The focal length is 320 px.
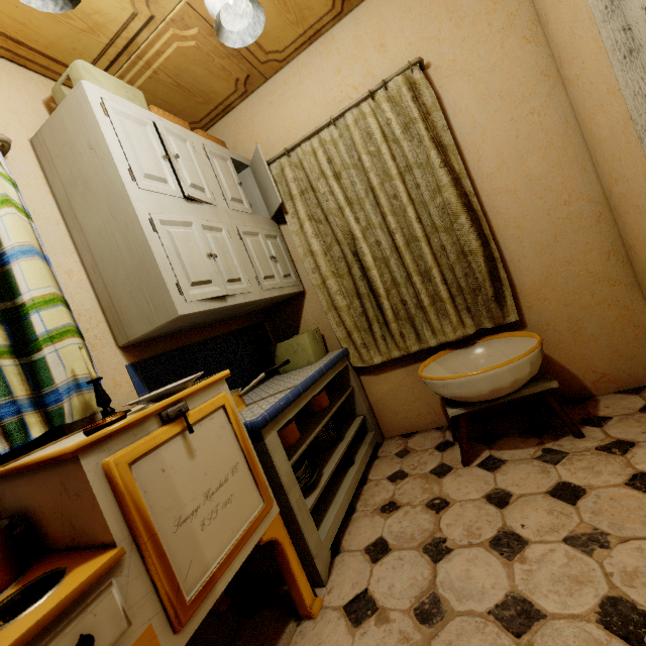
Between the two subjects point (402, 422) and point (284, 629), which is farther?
point (402, 422)

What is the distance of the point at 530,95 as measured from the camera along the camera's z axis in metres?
1.89

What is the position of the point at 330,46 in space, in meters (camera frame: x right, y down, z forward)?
(0.05, -1.92, 2.25)

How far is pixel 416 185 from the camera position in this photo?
7.03 feet

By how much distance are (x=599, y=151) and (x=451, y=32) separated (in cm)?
113

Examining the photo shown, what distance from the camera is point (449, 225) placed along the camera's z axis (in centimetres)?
204

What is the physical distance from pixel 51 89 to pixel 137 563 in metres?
2.18

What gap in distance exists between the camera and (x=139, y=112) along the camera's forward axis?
1.66 metres

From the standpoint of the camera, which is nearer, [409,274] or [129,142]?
[129,142]

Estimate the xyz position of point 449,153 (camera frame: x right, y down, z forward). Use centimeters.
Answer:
(78, -104, 199)

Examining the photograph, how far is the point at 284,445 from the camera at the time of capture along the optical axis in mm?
1753

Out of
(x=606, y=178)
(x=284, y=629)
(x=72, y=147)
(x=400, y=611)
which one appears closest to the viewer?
(x=400, y=611)

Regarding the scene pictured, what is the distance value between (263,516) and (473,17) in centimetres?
288

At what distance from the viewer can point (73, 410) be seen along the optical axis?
1.31 meters

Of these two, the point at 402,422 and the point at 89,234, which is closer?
the point at 89,234

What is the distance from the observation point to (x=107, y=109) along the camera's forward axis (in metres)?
1.47

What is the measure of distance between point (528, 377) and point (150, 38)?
2.76 metres

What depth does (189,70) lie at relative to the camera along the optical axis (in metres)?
2.11

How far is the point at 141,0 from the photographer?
5.33 ft

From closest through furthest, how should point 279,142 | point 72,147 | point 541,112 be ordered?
point 72,147 → point 541,112 → point 279,142

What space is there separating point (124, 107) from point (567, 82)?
233cm

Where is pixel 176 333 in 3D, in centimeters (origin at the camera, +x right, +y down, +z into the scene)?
(-90, 6, 198)

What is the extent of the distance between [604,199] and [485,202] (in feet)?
2.02
